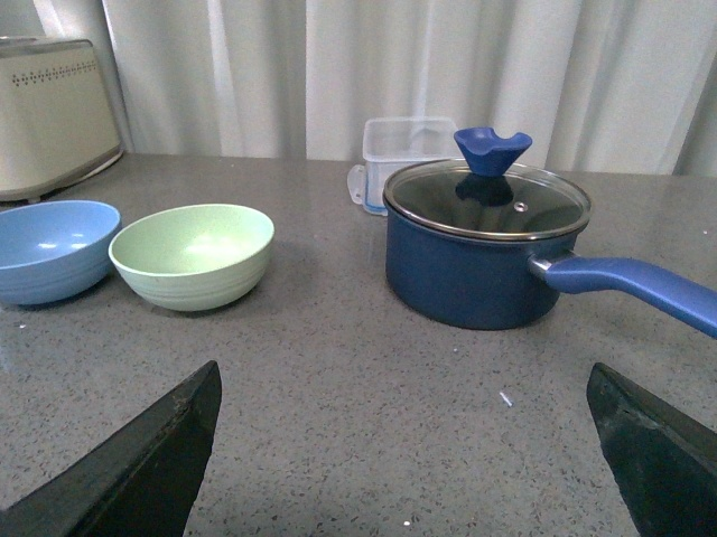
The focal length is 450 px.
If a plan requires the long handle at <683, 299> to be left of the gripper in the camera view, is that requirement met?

No.

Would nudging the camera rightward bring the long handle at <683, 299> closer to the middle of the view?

Yes.

